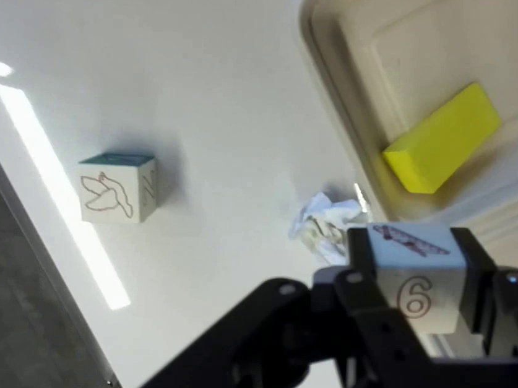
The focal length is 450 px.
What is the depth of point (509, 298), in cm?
12.1
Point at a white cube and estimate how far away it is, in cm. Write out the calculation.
Location: (119, 195)
Edges: (116, 222), (119, 154)
Apparent size = sqrt((119 - 116)**2 + (222 - 154)**2) = 68 px
True size ~ 3.6 cm
Depth = focal length * true size / apparent size = 450 * 3.6 / 68 = 23.8 cm
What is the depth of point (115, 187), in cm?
22.5
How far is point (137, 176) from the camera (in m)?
0.225
